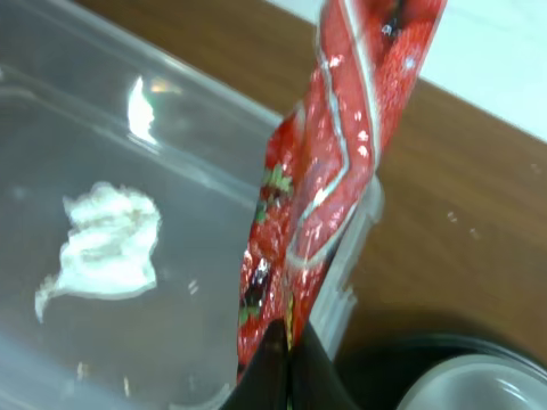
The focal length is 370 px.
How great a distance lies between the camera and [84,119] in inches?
12.24

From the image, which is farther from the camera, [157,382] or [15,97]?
[15,97]

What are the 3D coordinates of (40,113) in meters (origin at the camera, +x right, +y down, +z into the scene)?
(-0.187, -0.074, 0.306)

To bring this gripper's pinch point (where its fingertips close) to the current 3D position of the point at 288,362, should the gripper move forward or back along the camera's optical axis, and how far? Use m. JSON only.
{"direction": "back", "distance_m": 0.024}

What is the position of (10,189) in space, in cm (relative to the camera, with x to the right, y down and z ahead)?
(-19.0, -1.1, 27.7)

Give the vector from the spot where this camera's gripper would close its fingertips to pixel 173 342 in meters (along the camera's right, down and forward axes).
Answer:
(-0.071, 0.059, 0.158)

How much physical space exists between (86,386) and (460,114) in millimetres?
436

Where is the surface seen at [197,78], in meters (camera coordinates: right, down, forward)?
(-0.046, -0.078, 0.230)

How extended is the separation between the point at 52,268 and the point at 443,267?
311 millimetres

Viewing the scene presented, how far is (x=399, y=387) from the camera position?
269mm

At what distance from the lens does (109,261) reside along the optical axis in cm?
24.4

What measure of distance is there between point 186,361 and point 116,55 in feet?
0.674

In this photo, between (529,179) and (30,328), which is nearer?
(30,328)

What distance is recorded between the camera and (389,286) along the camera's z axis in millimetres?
307

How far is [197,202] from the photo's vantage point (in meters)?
0.301

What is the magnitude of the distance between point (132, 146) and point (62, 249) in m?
0.097

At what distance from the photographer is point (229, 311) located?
0.269m

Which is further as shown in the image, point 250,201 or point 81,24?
point 250,201

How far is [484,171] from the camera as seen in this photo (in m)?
0.384

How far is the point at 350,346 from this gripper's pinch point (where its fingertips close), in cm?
20.5

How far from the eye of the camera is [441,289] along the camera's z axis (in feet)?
1.032

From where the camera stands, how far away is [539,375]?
0.273 meters

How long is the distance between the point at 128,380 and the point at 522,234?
0.374 m

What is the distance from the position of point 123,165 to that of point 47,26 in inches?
4.12

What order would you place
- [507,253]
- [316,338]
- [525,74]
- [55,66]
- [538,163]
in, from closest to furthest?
[316,338]
[55,66]
[507,253]
[525,74]
[538,163]

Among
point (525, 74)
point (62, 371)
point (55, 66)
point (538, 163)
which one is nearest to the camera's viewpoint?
point (62, 371)

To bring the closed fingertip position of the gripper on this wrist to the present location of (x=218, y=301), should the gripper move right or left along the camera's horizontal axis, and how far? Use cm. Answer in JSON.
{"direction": "left", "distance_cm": 4.4}
